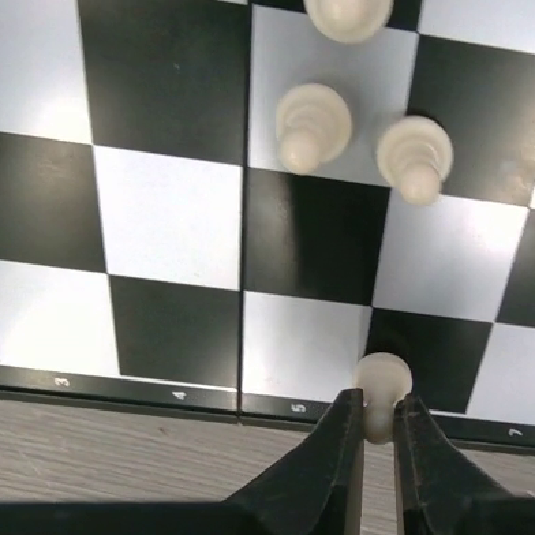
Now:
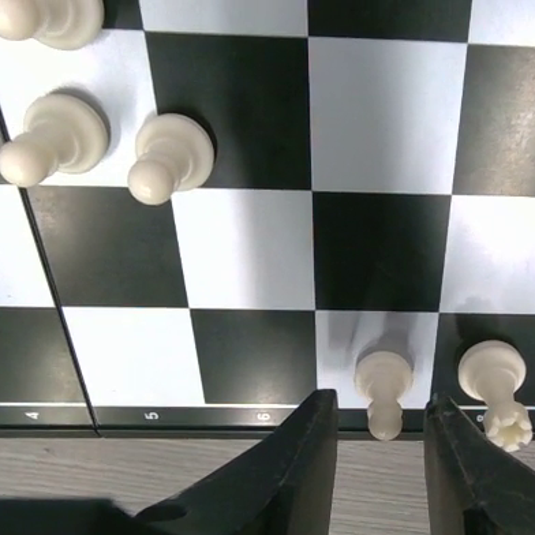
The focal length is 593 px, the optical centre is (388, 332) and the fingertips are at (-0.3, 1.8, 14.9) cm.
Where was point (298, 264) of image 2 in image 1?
[492, 276]
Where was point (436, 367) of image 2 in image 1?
out of view
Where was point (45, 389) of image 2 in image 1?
[201, 371]
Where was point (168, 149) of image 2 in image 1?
[429, 152]
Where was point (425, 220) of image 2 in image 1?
out of view
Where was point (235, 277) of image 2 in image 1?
[426, 283]
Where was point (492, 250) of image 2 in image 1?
out of view
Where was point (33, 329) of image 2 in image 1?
[209, 310]
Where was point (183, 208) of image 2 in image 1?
[397, 209]
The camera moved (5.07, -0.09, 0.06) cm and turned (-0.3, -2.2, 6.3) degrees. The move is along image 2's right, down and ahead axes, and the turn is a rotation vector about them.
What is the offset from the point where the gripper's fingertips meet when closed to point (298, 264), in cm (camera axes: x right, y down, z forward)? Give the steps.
Same point in image 1: (492, 276)
Lens distortion: small
Corrected for the turn = (492, 276) rotated by (0.3, 2.2, -6.3) degrees = (509, 260)
Shift in x = 509 - 298 = 211 px
Pixels from centre = 509 - 388 = 121 px
Depth = (focal length × move right - pixels from centre × move ahead) / shift = (593 × 5.07 - 121 × 0.06) / 211 = (3006.51 - 7.26) / 211 = 2999.25 / 211 = 14.2 cm
Right of the camera = (x - centre x) × depth / focal length = (298 - 388) × 14.2 / 593 = -2.2 cm
Down from the camera = (y - centre y) × depth / focal length = (264 - 332) × 14.2 / 593 = -1.6 cm
From the fingertips = (right, down, depth) - fingertips = (-2.2, -1.6, 14.2) - (-0.3, 1.8, 14.9) = (-1.9, -3.4, -0.7) cm
Would closing now pinch that exact spot? no
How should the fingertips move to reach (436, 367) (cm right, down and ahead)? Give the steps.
Same point in image 1: out of view, so can't triangulate
Depth ≈ 16.2 cm
Right of the camera = (x - centre x) × depth / focal length = (436 - 388) × 16.2 / 593 = 1.3 cm
Down from the camera = (y - centre y) × depth / focal length = (367 - 332) × 16.2 / 593 = 1.0 cm
From the fingertips = (right, down, depth) - fingertips = (1.3, 1.0, 16.2) - (-0.3, 1.8, 14.9) = (1.6, -0.8, 1.3) cm
Would closing now pinch that exact spot? maybe
